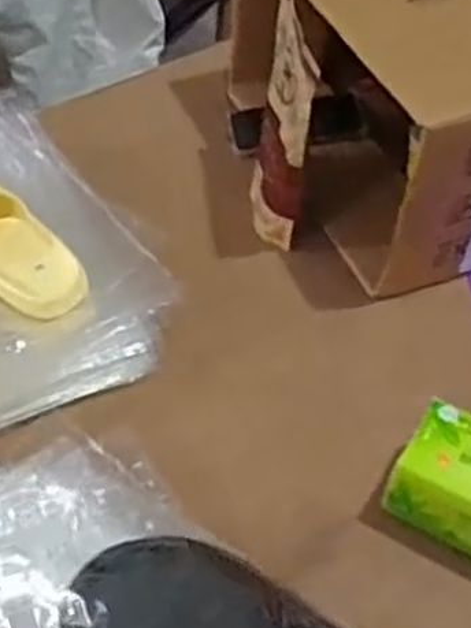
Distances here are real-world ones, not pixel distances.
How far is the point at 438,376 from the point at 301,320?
148 mm

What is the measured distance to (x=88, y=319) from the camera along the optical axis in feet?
2.91

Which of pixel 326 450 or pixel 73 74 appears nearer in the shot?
pixel 326 450

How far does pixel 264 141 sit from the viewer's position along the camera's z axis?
98.9cm

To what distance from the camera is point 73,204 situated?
3.203 feet

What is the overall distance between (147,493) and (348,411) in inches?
8.46

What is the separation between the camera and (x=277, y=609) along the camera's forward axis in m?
0.58

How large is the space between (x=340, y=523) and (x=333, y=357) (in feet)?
0.57

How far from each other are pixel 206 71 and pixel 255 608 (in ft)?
2.68

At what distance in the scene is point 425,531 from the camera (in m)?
0.80

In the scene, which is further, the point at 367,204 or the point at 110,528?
the point at 367,204

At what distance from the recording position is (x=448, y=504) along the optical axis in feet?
2.49

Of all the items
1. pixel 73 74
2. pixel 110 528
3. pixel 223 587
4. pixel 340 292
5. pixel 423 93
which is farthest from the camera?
pixel 73 74

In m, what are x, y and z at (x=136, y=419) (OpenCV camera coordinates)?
(-0.093, 0.099, 0.861)

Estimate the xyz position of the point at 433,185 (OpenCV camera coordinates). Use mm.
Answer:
(184, -120, 864)

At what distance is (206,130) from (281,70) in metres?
0.22

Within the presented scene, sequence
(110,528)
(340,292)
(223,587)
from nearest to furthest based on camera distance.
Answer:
(223,587) → (110,528) → (340,292)

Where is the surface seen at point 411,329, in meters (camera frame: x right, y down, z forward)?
(0.182, 0.016, 0.961)

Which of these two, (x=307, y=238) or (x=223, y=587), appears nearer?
(x=223, y=587)

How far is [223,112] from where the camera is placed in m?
1.15

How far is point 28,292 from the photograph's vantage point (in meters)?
0.90

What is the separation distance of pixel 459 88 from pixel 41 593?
0.55 meters

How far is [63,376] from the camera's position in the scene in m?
0.86
